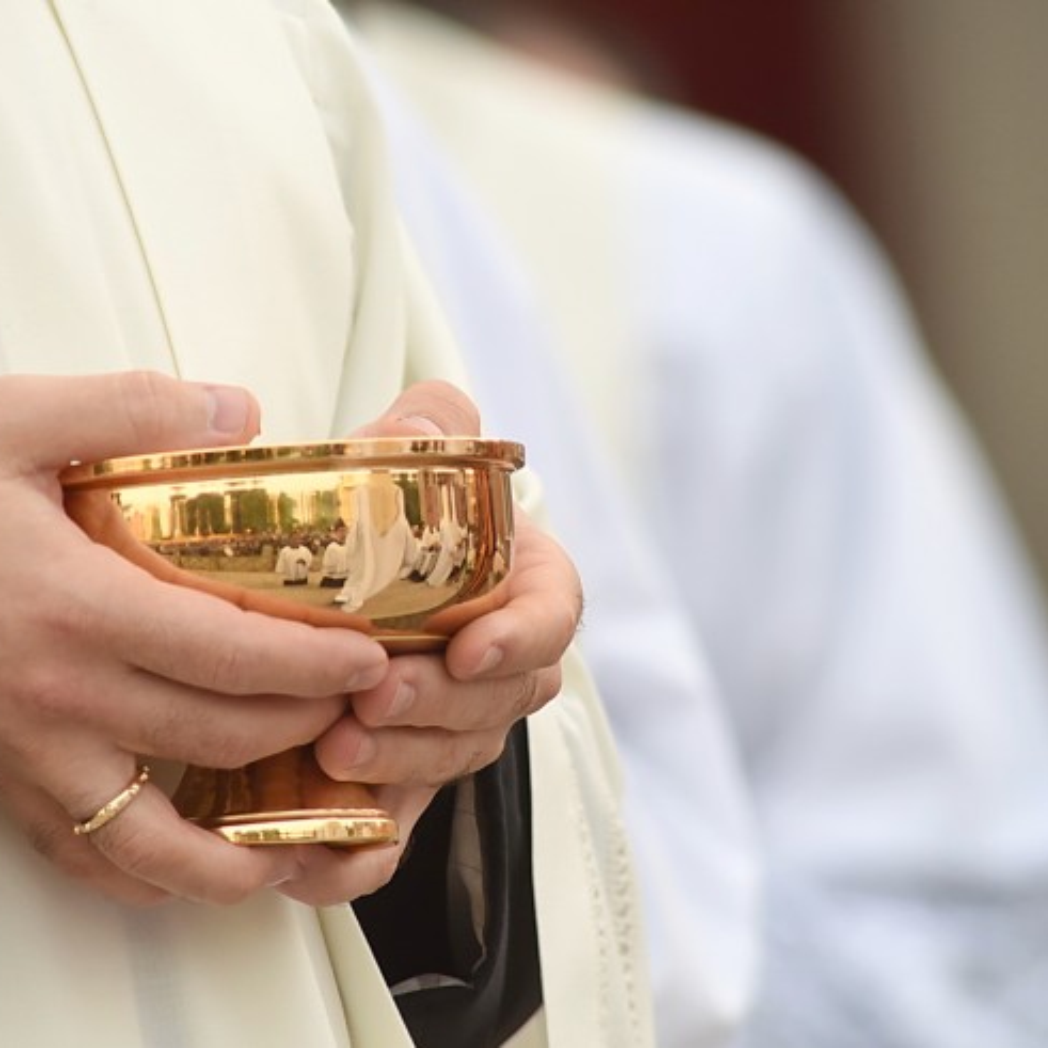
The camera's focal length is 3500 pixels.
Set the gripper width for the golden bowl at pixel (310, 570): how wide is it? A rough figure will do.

13 cm

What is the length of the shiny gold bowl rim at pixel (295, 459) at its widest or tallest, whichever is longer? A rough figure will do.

14 cm

